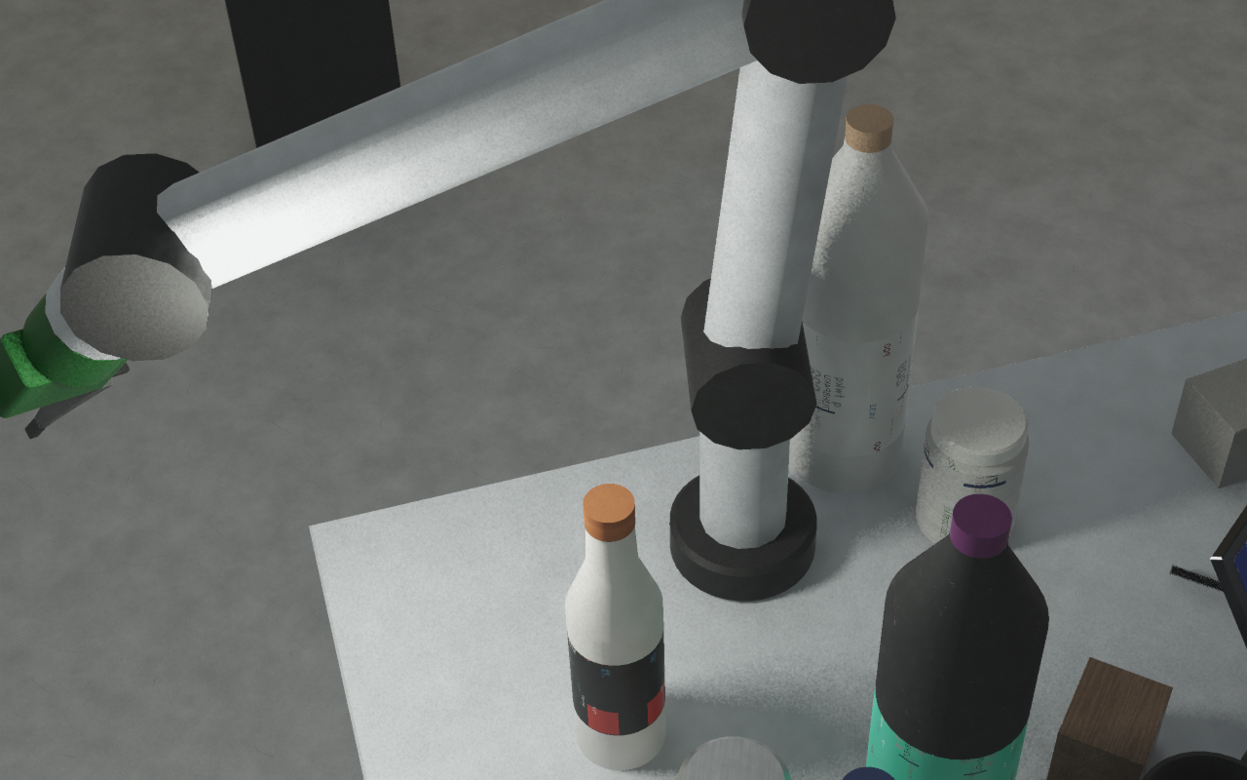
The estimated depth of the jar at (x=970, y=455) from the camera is 125.7 cm.
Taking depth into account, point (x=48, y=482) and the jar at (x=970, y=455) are 164.4 cm apart.
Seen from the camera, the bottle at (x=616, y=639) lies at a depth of 111.4 cm.
